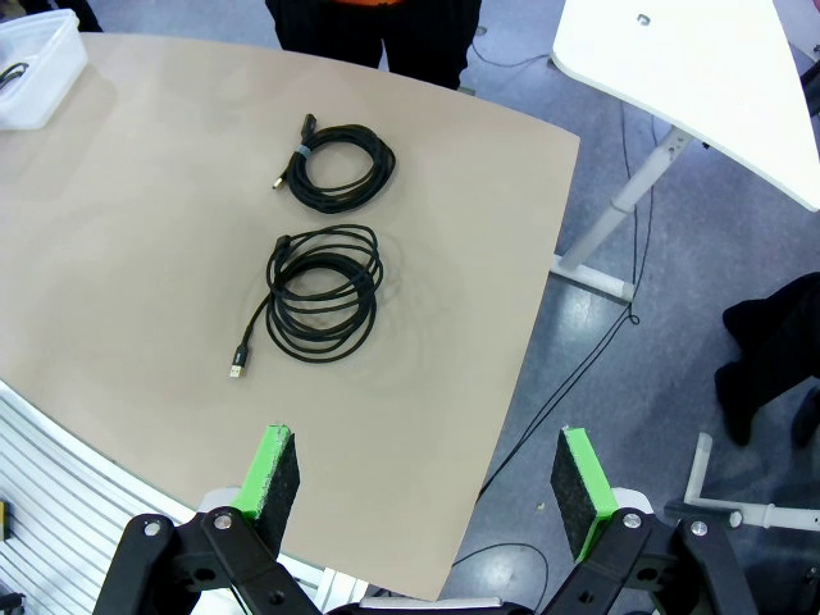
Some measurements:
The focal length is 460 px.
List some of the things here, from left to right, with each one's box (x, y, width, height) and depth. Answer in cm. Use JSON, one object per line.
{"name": "white table", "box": [0, 35, 578, 563], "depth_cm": 51.2}
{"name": "coiled black cable", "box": [231, 224, 152, 153], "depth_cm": 51.2}
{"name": "coiled black cable", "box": [273, 114, 123, 100], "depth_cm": 51.1}
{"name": "white table", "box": [552, 0, 268, 301], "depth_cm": 65.5}
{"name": "black shoe", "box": [715, 361, 42, 85], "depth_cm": 131.4}

